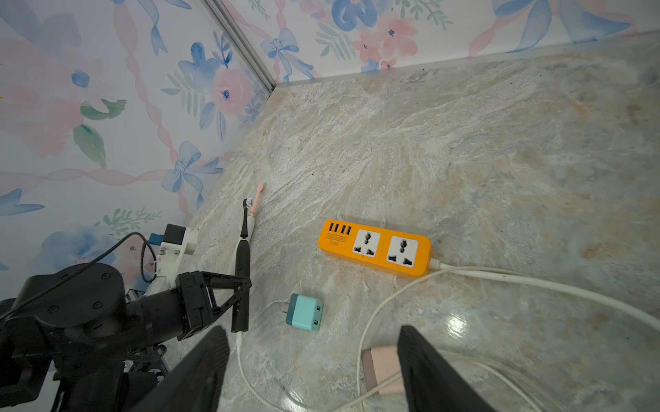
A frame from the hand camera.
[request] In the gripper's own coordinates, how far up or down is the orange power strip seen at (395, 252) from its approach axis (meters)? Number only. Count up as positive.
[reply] -0.097
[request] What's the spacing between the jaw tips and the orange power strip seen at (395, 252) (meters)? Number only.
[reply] 0.230
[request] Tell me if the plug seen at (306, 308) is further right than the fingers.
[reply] No
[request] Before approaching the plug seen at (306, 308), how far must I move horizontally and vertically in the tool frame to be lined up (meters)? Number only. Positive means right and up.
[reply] -0.016, -0.181
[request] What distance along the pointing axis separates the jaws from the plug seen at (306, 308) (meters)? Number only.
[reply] 0.172
